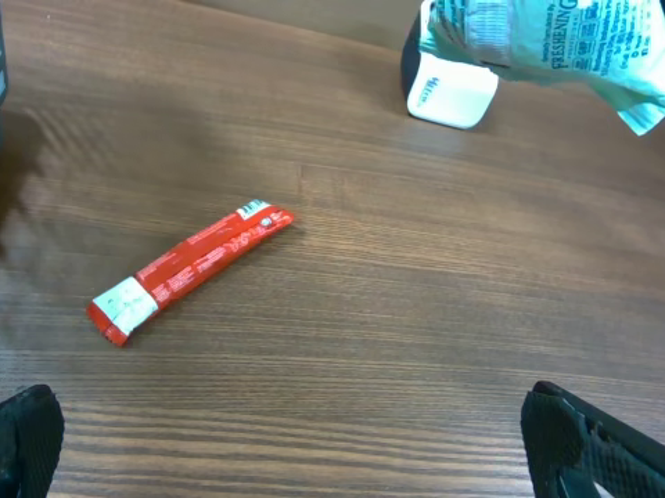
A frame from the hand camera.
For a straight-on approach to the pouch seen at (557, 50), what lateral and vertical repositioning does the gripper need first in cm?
Right: 7.3 cm / up: 6.8 cm
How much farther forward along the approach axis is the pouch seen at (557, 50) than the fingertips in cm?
About 6.4 cm
